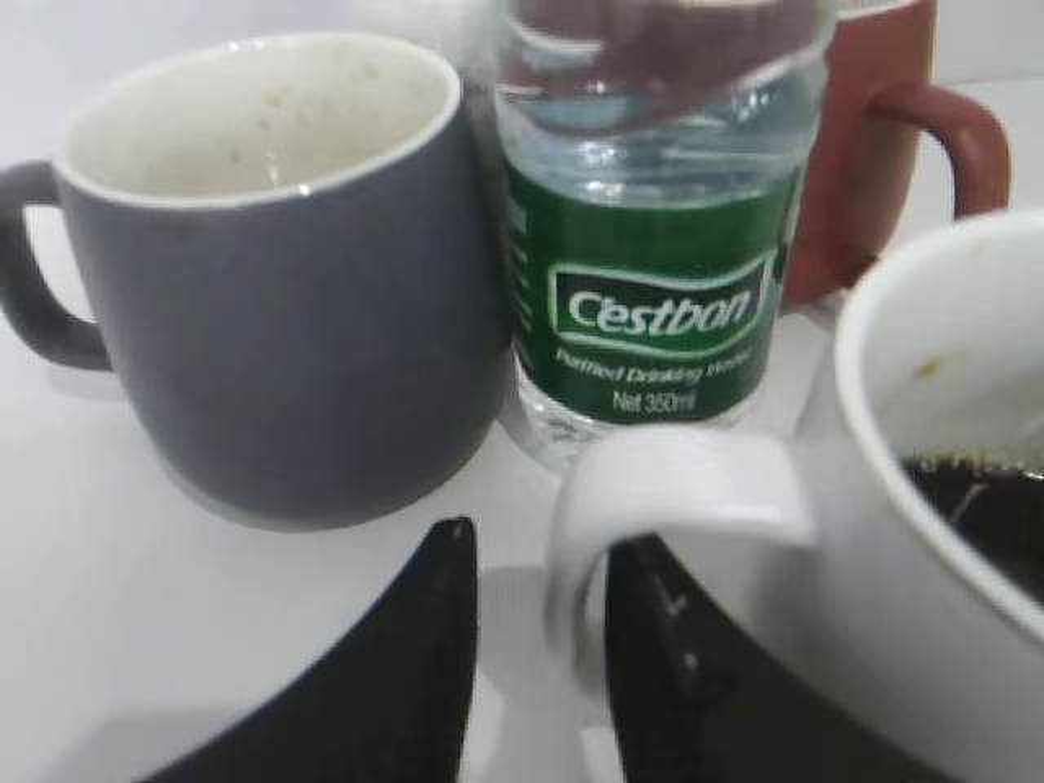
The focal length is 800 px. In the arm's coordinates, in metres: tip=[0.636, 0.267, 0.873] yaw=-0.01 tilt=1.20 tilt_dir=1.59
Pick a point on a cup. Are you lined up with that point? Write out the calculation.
Cup: at (865, 594)
Spot straight below the gripper: (549, 708)
Offset right in the picture ≈ 0.036 m
Offset up in the picture ≈ -0.021 m (as if seen from straight overhead; perspective puts the point's pixel above the landing spot)
Picture right, in the arm's axes = (cos(yaw), sin(yaw)) = (cos(-0.01), sin(-0.01)) = (1.000, -0.010)
Picture up, in the arm's axes = (-sin(yaw), cos(yaw)) = (0.010, 1.000)
Move = offset right × picture right + offset up × picture up = 0.036 × (1.000, -0.010) + (-0.021) × (0.010, 1.000) = (0.036, -0.021) m
Goal = tip + move = (0.636, 0.267) + (0.036, -0.021) = (0.672, 0.246) m
Length of the move = √(0.036² + (-0.021)²) = 0.042 m
Lined up (within 0.02 m)? 0.042 ≥ 0.02, so no
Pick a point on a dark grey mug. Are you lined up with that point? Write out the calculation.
Dark grey mug: at (269, 199)
Spot straight below the gripper: (549, 708)
Offset right in the picture ≈ -0.041 m
Offset up in the picture ≈ 0.048 m
Picture right, in the arm's axes = (cos(yaw), sin(yaw)) = (cos(-0.01), sin(-0.01)) = (1.000, -0.010)
Picture up, in the arm's axes = (-sin(yaw), cos(yaw)) = (0.010, 1.000)
Move = offset right × picture right + offset up × picture up = -0.041 × (1.000, -0.010) + 0.048 × (0.010, 1.000) = (-0.041, 0.048) m
Goal = tip + move = (0.636, 0.267) + (-0.041, 0.048) = (0.595, 0.315) m
Length of the move = √((-0.041)² + 0.048²) = 0.063 m
Lined up (within 0.02 m)? 0.063 ≥ 0.02, so no
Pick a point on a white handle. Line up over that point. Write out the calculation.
White handle: at (650, 480)
Spot straight below the gripper: (549, 708)
Offset right in the picture ≈ 0.015 m
Offset up in the picture ≈ -0.002 m
Picture right, in the arm's axes = (cos(yaw), sin(yaw)) = (cos(-0.01), sin(-0.01)) = (1.000, -0.010)
Picture up, in the arm's axes = (-sin(yaw), cos(yaw)) = (0.010, 1.000)
Move = offset right × picture right + offset up × picture up = 0.015 × (1.000, -0.010) + (-0.002) × (0.010, 1.000) = (0.015, -0.002) m
Goal = tip + move = (0.636, 0.267) + (0.015, -0.002) = (0.651, 0.265) m
Length of the move = √(0.015² + (-0.002)²) = 0.015 m
Lined up already (within 0.02 m)? 0.015 < 0.02, so yes
